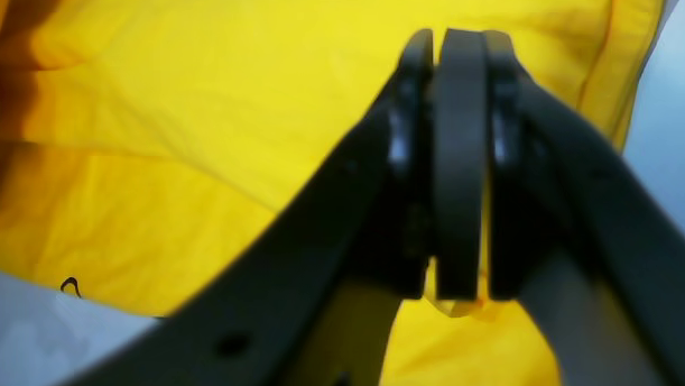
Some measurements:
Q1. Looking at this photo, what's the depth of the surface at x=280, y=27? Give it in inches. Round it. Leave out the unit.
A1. 12

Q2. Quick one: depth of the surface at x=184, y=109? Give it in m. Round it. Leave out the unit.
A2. 0.34

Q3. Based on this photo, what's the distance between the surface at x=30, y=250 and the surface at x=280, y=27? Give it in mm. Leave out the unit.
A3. 228

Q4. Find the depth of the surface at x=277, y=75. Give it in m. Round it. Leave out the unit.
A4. 0.31

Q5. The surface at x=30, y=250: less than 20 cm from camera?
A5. nope

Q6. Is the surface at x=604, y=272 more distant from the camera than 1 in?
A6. yep

